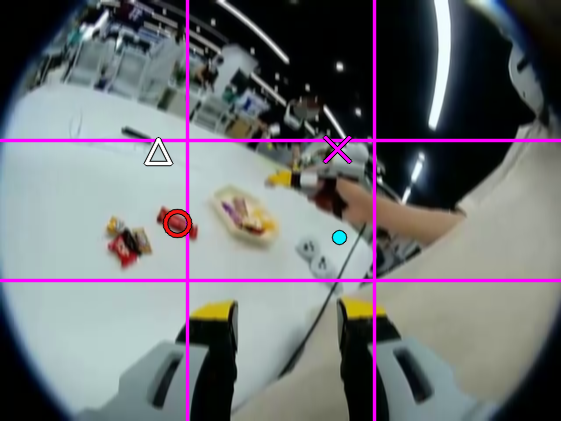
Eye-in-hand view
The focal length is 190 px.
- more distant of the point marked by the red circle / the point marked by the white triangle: the point marked by the white triangle
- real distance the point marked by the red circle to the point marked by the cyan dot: 93.6cm
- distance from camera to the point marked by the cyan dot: 106.6cm
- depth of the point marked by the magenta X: 34.5cm
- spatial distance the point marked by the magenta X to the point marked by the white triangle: 50.4cm
